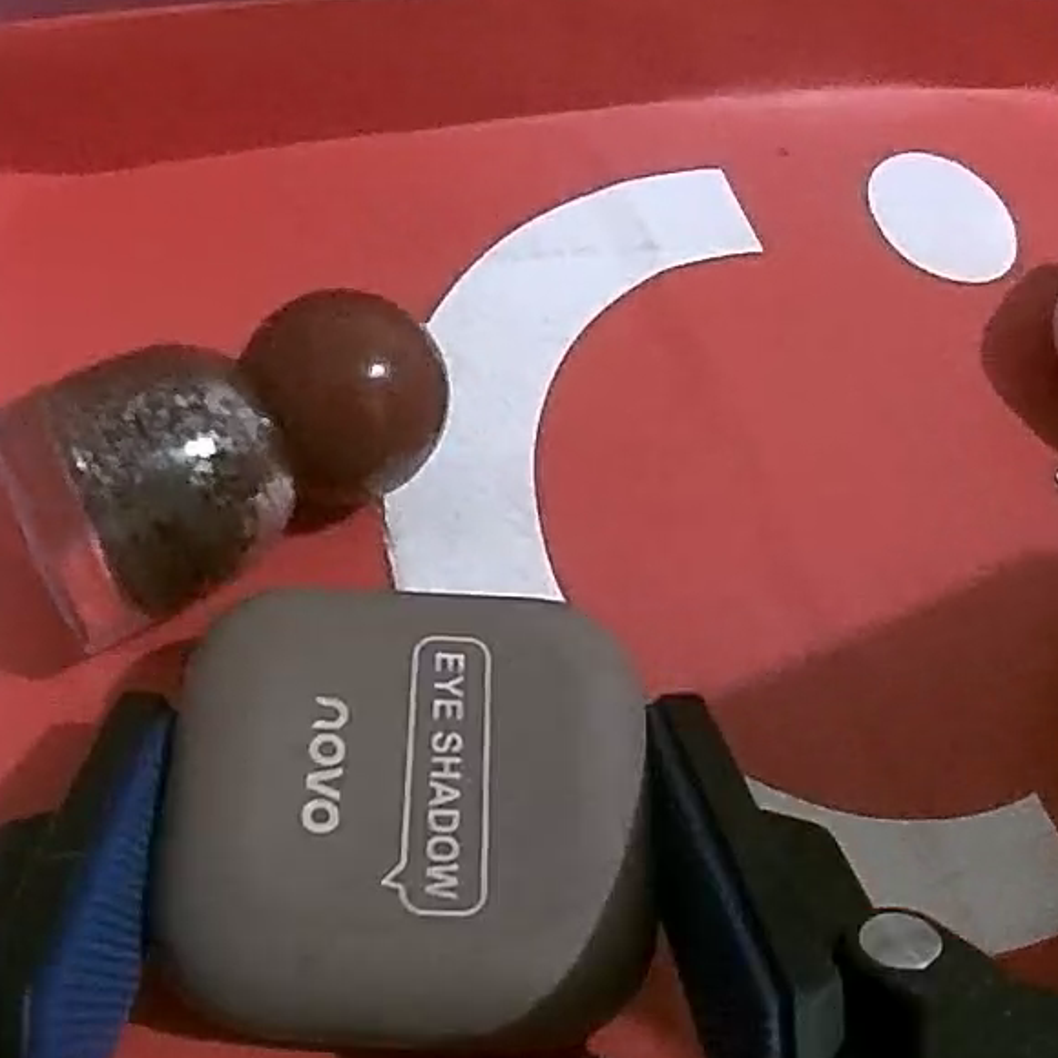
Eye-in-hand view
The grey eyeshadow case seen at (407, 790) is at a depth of 10.2 centimetres.
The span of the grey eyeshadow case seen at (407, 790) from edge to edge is 4.5 centimetres.
